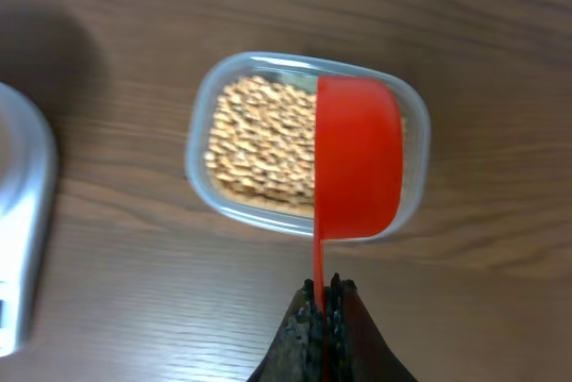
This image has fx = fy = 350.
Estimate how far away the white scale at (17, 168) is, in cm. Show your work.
Actual span ≈ 21.0 cm
Opposite edges: (17, 93), (17, 349)
Span in the image = 349 − 93 = 256 px
Depth = focal length × actual span ÷ span in the image = 350 × 21.0 ÷ 256 = 28.7 cm
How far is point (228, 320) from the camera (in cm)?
29.2
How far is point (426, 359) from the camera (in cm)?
29.5
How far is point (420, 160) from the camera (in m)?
0.239
